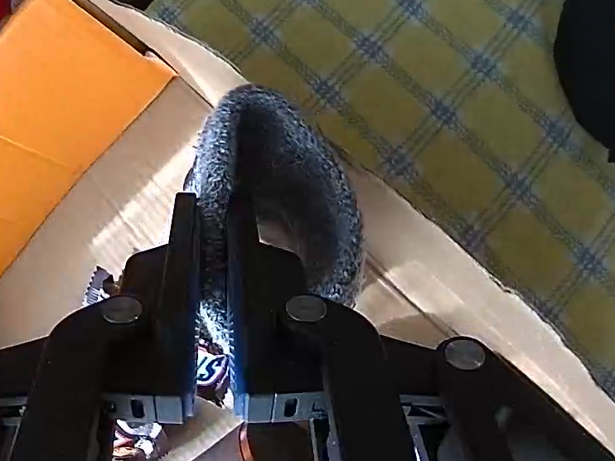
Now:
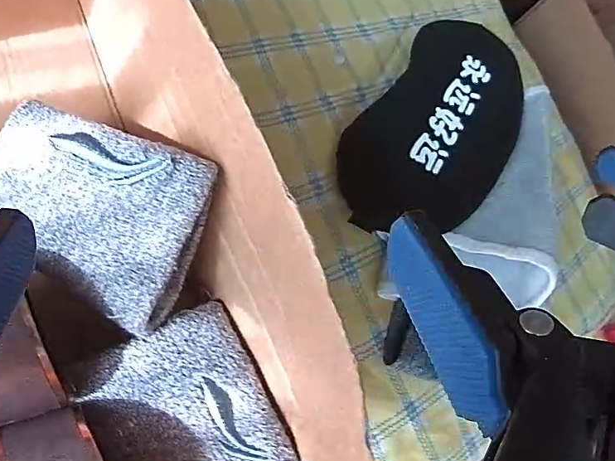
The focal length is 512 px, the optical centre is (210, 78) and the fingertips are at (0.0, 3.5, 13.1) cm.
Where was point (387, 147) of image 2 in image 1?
[609, 45]
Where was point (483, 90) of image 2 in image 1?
out of view
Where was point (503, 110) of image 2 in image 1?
out of view
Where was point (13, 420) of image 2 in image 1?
out of view
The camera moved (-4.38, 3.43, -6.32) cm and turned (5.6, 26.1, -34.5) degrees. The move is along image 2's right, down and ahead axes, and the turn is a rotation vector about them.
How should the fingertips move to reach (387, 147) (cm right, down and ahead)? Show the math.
Match in image 1: (609, 45)
Lens distortion: too large to triangulate
Estimated depth ≈ 27.0 cm
Right of the camera ≈ 9.8 cm
Down from the camera ≈ 3.8 cm
From the fingertips = (right, down, depth) - fingertips = (9.8, 3.8, 27.0) - (0.0, 3.5, 13.1) = (9.8, 0.3, 13.9) cm
Between the fingers? no
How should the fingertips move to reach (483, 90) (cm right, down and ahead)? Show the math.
Match in image 1: out of view, so can't triangulate
Estimated depth ≈ 29.3 cm
Right of the camera ≈ 17.4 cm
Down from the camera ≈ 0.8 cm
From the fingertips = (right, down, depth) - fingertips = (17.4, 0.8, 29.3) - (0.0, 3.5, 13.1) = (17.4, -2.7, 16.2) cm
Between the fingers? no
